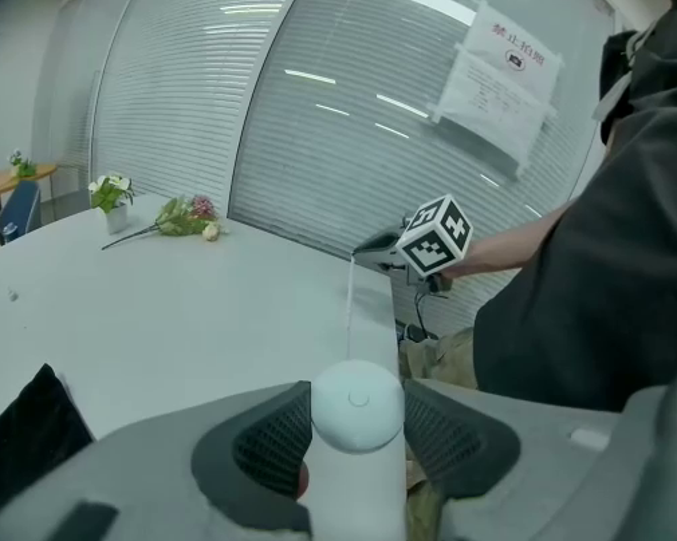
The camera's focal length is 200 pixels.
the surface at (201, 351) camera range ... 24 centimetres
less depth (the surface at (455, 410) vs the surface at (180, 228)) ... the surface at (455, 410)
the surface at (184, 358) depth value ... 22 centimetres
the surface at (303, 166) distance from the surface at (201, 351) ... 55 centimetres
depth at the surface at (463, 235) ... 23 centimetres
the surface at (303, 166) vs the surface at (492, 247) farther ... the surface at (303, 166)
